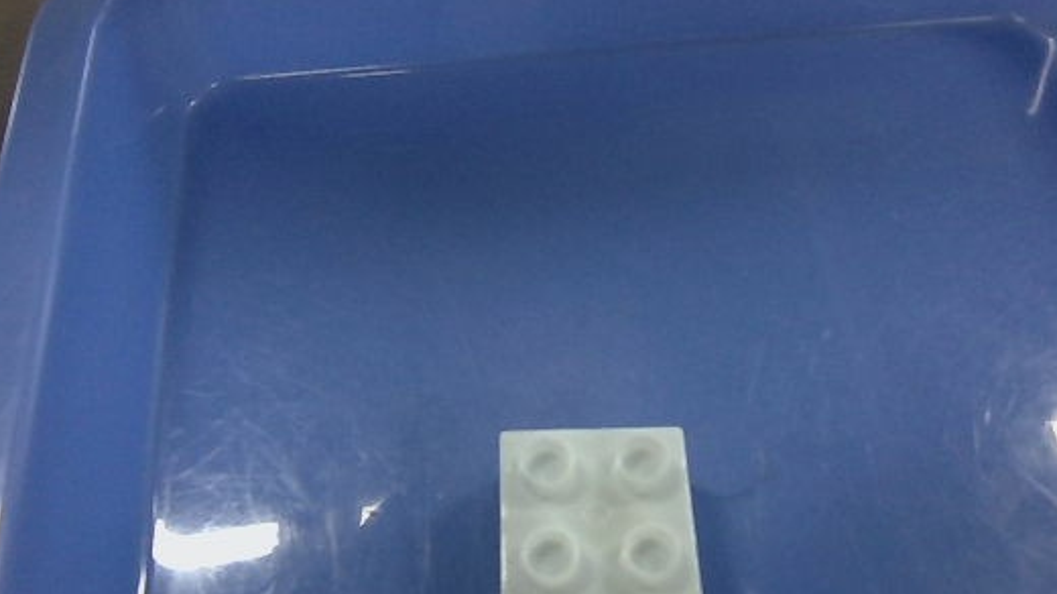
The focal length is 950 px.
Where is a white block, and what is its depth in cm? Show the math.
Pixel: (598, 536)
Endpoints: (501, 519), (692, 519)
Apparent span = 692 - 501 = 191 px
Real span ~ 3.2 cm
Distance = focal length * real span / apparent span = 950 * 3.2 / 191 = 15.9 cm
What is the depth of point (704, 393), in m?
0.19
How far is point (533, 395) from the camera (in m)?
0.19
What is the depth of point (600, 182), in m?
0.22
